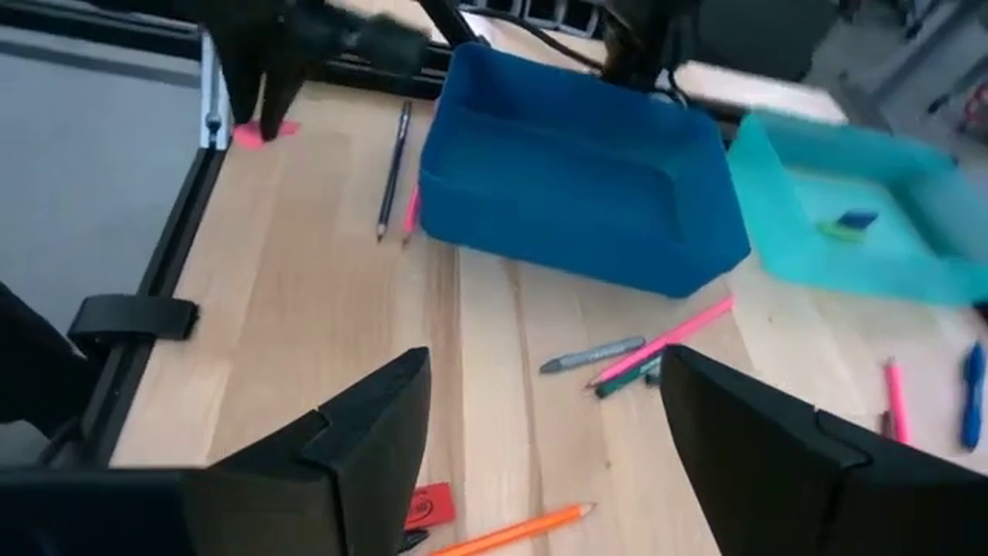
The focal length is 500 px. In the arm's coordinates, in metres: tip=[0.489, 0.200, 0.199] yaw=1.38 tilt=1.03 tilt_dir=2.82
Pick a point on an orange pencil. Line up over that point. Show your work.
Orange pencil: pixel (510, 532)
Where the gripper would land: (438, 542)
Offset right in the picture ≈ 0.039 m
Offset up in the picture ≈ 0.007 m
Picture right, in the arm's axes = (cos(yaw), sin(yaw)) = (cos(1.38), sin(1.38)) = (0.190, 0.982)
Picture up, in the arm's axes = (-sin(yaw), cos(yaw)) = (-0.982, 0.190)
Move = offset right * picture right + offset up * picture up = 0.039 * (0.190, 0.982) + 0.007 * (-0.982, 0.190) = (0.001, 0.040) m
Target = tip + move = (0.489, 0.200) + (0.001, 0.040) = (0.490, 0.240) m
Length of the move = sqrt(0.001^2 + 0.040^2) = 0.040 m
Lined up before the move (within 0.02 m)? 0.040 >= 0.02, so no
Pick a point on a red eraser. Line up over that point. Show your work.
Red eraser: pixel (428, 505)
Where the gripper would land: (438, 542)
Offset right in the picture ≈ -0.007 m
Offset up in the picture ≈ 0.017 m
Picture right, in the arm's axes = (cos(yaw), sin(yaw)) = (cos(1.38), sin(1.38)) = (0.190, 0.982)
Picture up, in the arm's axes = (-sin(yaw), cos(yaw)) = (-0.982, 0.190)
Move = offset right * picture right + offset up * picture up = -0.007 * (0.190, 0.982) + 0.017 * (-0.982, 0.190) = (-0.018, -0.004) m
Target = tip + move = (0.489, 0.200) + (-0.018, -0.004) = (0.471, 0.196) m
Length of the move = sqrt((-0.018)^2 + (-0.004)^2) = 0.018 m
Lined up before the move (within 0.02 m)? 0.018 < 0.02, so yes
